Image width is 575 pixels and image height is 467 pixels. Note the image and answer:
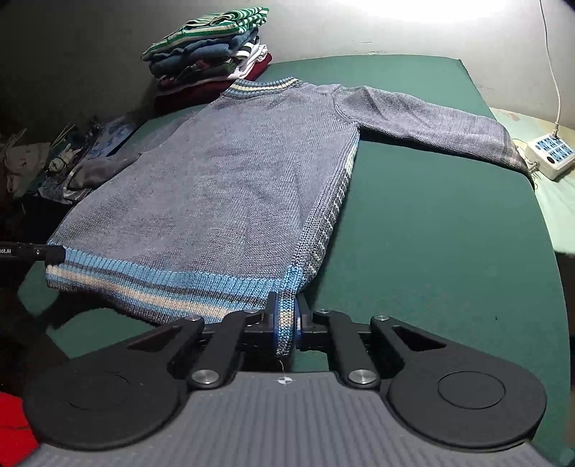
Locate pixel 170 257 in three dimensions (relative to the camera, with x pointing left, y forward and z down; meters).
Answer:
(0.101, 0.215, 0.020)

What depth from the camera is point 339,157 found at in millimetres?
274

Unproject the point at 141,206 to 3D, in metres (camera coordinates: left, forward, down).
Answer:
(0.178, 0.292, -0.033)

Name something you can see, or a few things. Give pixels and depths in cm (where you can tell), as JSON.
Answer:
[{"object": "white power strip", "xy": [550, 154]}, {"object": "sweater", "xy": [223, 179], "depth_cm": 29.7}]

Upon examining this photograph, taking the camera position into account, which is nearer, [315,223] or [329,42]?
[315,223]

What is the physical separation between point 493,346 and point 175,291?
0.780 feet

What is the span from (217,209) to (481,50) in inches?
29.26

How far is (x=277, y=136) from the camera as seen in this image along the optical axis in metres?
0.337

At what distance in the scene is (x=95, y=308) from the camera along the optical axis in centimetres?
22.9

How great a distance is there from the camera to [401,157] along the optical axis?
0.933 ft

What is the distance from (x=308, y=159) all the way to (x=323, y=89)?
208 millimetres

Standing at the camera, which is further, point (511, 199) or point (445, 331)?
point (511, 199)

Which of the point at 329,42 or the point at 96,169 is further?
the point at 329,42

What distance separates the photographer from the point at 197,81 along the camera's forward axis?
50.6 cm

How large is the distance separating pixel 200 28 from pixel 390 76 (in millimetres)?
409

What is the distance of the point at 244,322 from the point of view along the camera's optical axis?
0.305ft

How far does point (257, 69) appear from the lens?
561 millimetres

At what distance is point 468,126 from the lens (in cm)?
28.4
